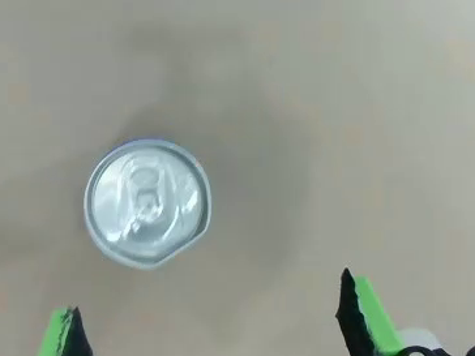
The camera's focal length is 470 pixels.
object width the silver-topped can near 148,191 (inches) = 2.1
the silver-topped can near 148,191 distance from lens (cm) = 18.8
